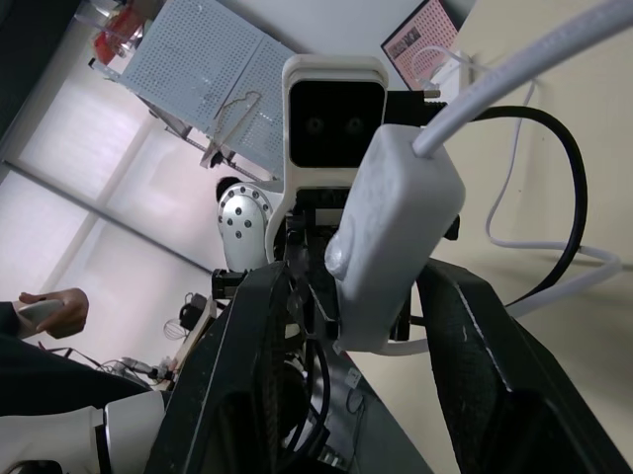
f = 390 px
Operator: Estimate depth: the spot at pixel [514, 247]. I need it in mm.
Robot: 319
Operator: What depth does the camera see the spot at pixel [328, 296] at, in mm?
Robot: 94
Operator: Guess how far the spot at pixel [291, 146] is from the lens. I need it in mm.
Robot: 168
Operator: Guess how far the spot at pixel [330, 301] is from the lens. I need it in mm.
Robot: 93
Operator: How far does the spot at pixel [512, 240] lie from the point of view of this shot, in mm?
Robot: 325
Operator: If I'm looking through this camera, how far away is the spot at pixel [379, 73], in mm?
Robot: 159
Operator: how far between the spot at pixel [379, 73] and the spot at pixel [424, 252]
I need it in mm.
Robot: 111
